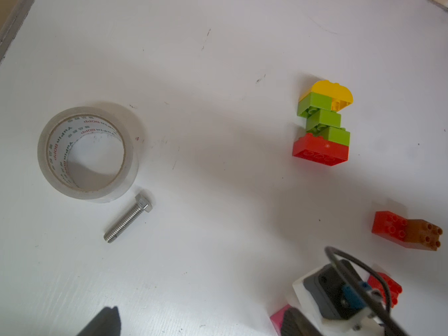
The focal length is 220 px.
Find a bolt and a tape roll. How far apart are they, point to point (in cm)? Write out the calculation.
Bolt: at (143, 205), depth ≈ 26.2 cm
Tape roll: at (83, 168), depth ≈ 27.6 cm
Gap in the image plane ≈ 8.9 cm
Depth gap = 27.6 - 26.2 = 1.4 cm
Straight-line distance = sqrt(gap in the image plane^2 + depth gap^2) = sqrt(8.9^2 + 1.4^2) = 9.0 cm
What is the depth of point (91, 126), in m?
0.27
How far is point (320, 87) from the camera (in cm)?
30.7
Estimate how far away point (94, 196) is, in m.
0.23
